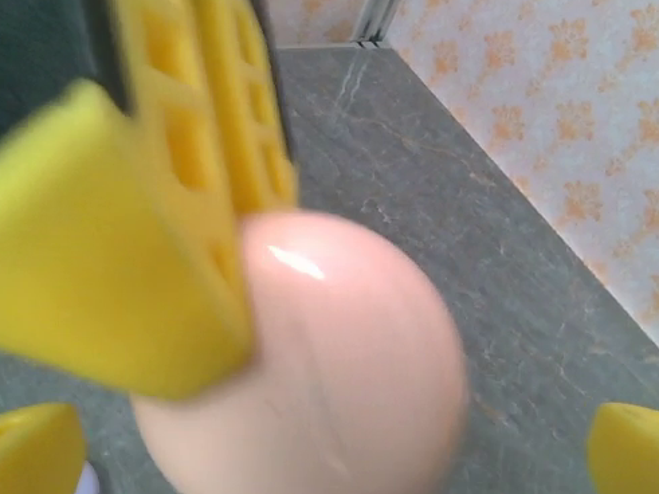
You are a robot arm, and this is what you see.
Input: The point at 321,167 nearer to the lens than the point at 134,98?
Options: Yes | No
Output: No
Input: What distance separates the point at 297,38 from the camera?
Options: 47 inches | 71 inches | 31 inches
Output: 31 inches
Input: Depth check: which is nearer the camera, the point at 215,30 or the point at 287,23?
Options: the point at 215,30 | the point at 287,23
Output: the point at 215,30
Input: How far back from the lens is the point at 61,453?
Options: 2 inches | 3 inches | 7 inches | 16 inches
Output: 3 inches
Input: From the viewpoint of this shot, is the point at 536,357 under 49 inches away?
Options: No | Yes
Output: Yes
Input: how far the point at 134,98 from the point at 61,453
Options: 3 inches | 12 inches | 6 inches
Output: 3 inches
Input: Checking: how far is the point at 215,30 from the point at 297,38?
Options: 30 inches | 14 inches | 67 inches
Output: 30 inches
